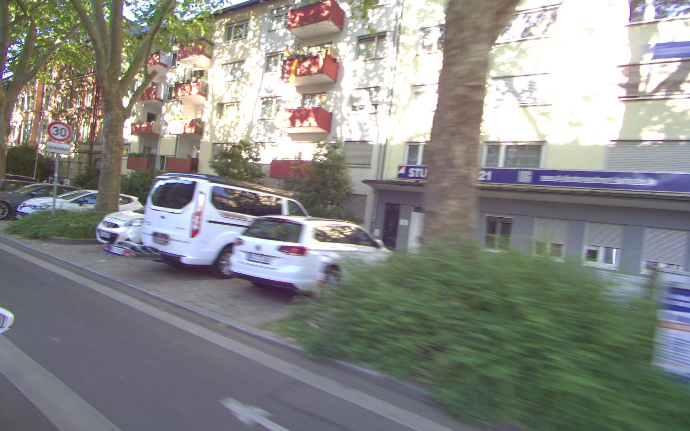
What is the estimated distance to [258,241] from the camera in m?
6.05

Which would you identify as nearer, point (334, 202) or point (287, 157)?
point (334, 202)

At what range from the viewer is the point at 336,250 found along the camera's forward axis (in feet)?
18.3

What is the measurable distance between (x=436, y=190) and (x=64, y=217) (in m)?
10.9

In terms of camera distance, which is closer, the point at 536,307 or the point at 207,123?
the point at 536,307

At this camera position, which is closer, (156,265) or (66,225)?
(156,265)

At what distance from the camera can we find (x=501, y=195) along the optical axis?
14460 millimetres

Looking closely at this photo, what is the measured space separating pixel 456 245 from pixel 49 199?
14319 millimetres

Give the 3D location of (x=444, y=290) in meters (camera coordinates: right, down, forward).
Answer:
(1.12, 0.72, 4.04)

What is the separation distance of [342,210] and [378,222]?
246 centimetres

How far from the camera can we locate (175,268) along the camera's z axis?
7.99 m

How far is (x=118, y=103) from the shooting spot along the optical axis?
37.8ft

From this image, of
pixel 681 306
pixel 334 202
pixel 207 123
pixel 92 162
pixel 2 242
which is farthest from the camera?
pixel 92 162

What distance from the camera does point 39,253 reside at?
8.21 m

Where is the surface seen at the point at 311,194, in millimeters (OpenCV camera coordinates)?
(-1617, -1379, 16288)

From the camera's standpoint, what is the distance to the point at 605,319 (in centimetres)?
339

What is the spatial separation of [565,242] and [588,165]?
9.74 ft

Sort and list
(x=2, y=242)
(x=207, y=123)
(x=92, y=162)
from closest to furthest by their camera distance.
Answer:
(x=2, y=242), (x=207, y=123), (x=92, y=162)

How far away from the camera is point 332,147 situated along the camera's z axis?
17.9 metres

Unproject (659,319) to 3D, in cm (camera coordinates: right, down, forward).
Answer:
(331, 96, 375)

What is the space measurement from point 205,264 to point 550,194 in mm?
11900

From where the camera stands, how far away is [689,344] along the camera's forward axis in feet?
10.4

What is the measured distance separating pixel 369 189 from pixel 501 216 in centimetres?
662
